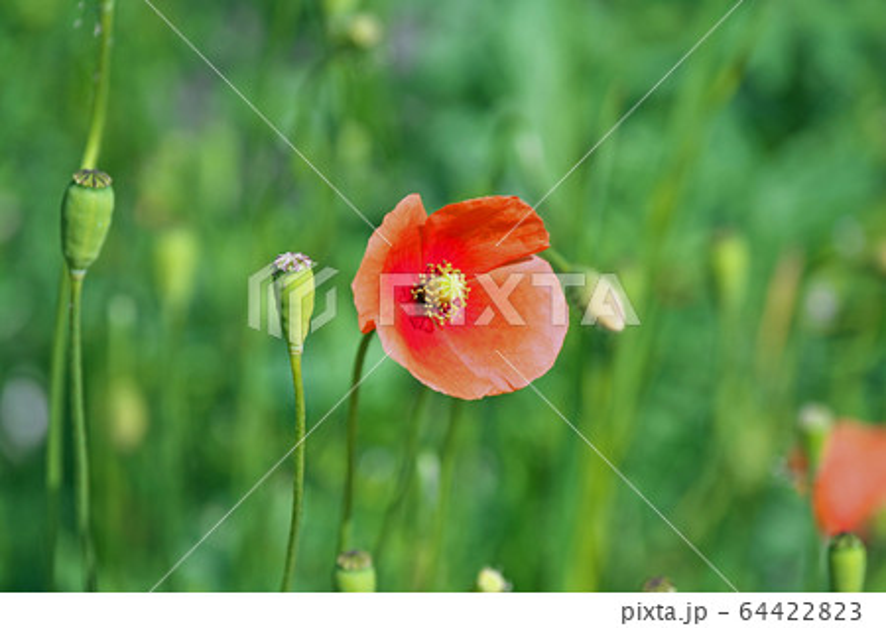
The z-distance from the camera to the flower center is 34 cm.
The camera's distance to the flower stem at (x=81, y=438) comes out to 31 cm.
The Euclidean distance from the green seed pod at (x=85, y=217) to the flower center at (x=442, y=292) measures 7 cm.
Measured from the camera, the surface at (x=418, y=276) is 34 cm away.
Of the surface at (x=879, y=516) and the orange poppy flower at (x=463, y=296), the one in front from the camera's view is the orange poppy flower at (x=463, y=296).
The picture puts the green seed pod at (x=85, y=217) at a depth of 31 cm.
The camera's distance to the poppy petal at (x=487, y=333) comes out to 33 cm.
